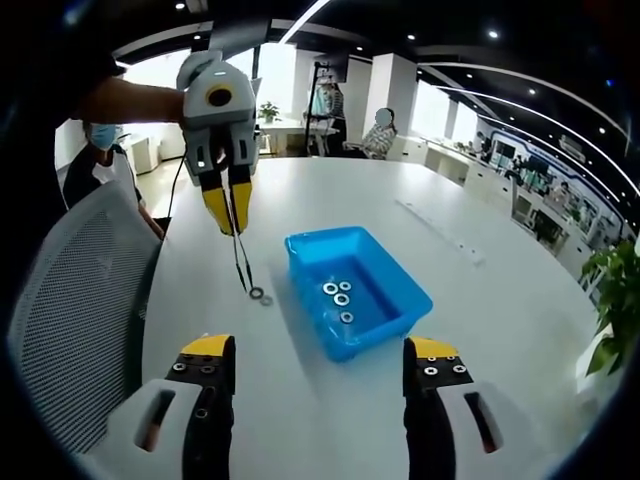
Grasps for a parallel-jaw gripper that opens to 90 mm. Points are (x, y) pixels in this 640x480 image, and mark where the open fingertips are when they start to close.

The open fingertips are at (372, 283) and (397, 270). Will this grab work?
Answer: Yes

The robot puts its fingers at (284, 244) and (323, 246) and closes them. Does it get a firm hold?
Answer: No

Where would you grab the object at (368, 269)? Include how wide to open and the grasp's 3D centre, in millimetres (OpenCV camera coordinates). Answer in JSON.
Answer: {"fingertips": [[276, 282], [326, 285]], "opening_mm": 59, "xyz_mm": [-24, 47, 248]}

